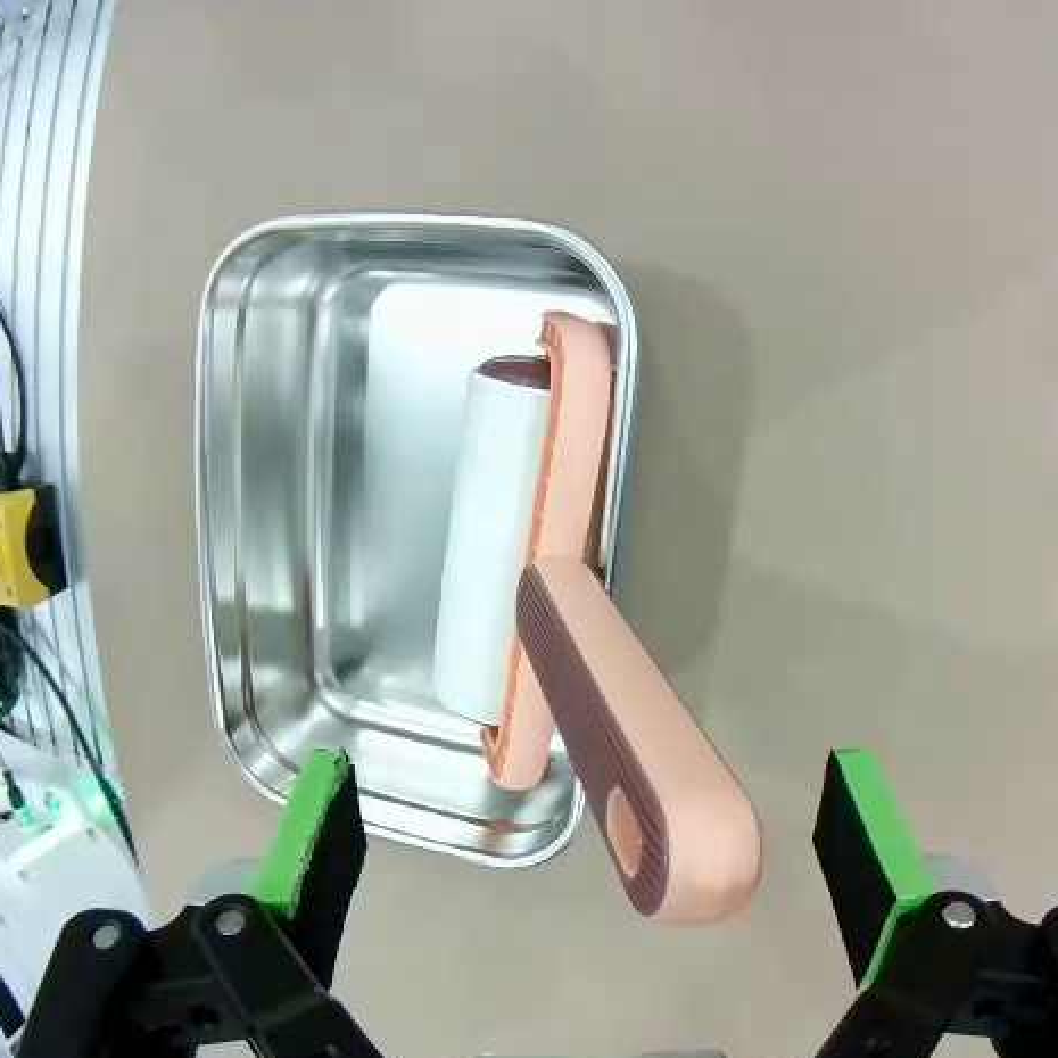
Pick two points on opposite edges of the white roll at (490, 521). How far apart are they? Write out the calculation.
True size: about 10.4 cm
Opposite edges: (464, 714), (514, 356)
Size in the image = sqrt((514 - 464)^2 + (714 - 356)^2) = 361 px
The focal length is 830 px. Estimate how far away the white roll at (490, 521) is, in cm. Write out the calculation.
Distance = focal length * true size / size in the image = 830 * 10.4 / 361 = 23.9 cm
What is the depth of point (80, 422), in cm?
29.7
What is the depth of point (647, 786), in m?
0.121
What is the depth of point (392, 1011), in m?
0.350
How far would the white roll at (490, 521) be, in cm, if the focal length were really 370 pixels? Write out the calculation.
Distance = focal length * true size / size in the image = 370 * 10.4 / 361 = 10.7 cm
